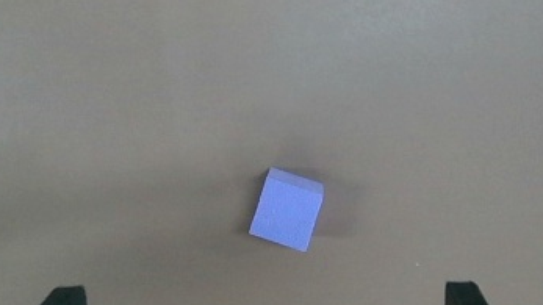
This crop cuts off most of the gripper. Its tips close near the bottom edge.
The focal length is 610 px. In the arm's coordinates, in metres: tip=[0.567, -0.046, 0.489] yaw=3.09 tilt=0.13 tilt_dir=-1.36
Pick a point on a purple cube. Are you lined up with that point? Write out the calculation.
Purple cube: at (287, 208)
Going straight down, the gripper lands at: (308, 132)
Gap right in the picture ≈ -0.020 m
Gap up in the picture ≈ -0.070 m
Picture right, in the arm's axes = (cos(yaw), sin(yaw)) = (cos(3.09), sin(3.09)) = (-0.999, 0.052)
Picture up, in the arm's axes = (-sin(yaw), cos(yaw)) = (-0.052, -0.999)
Move = gap right · picture right + gap up · picture up = -0.020 · (-0.999, 0.052) + (-0.070) · (-0.052, -0.999) = (0.024, 0.069) m
Target = tip + move = (0.567, -0.046) + (0.024, 0.069) = (0.591, 0.023) m
Distance to move = √(0.024² + 0.069²) = 0.073 m
Lined up (within 0.02 m)? 0.073 ≥ 0.02, so no
